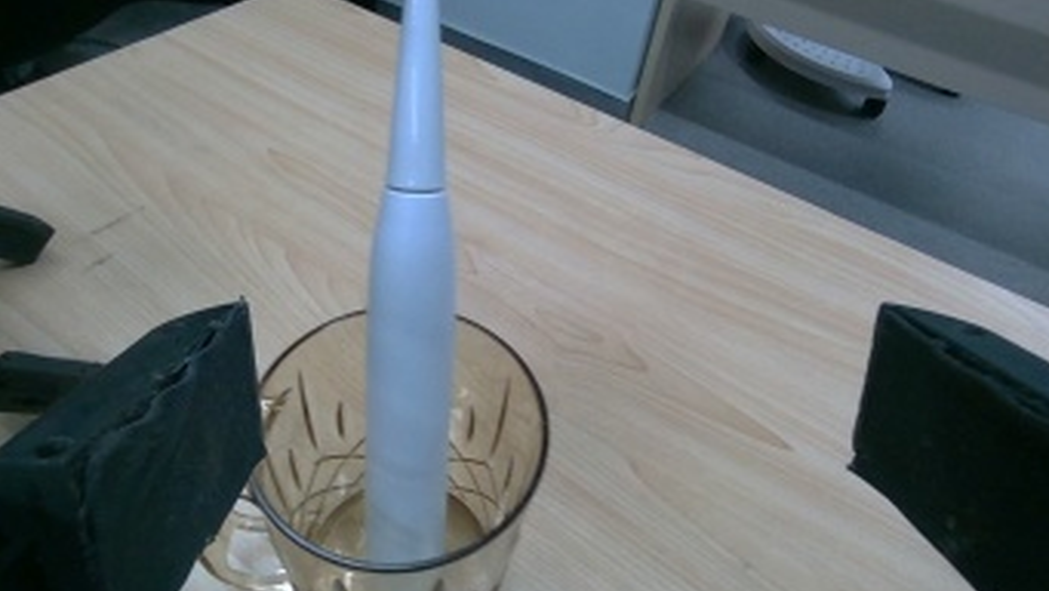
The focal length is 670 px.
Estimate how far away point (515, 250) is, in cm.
36.5
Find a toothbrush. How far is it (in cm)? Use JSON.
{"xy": [413, 260], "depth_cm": 16.6}
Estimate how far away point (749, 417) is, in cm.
30.7
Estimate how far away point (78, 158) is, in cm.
37.9
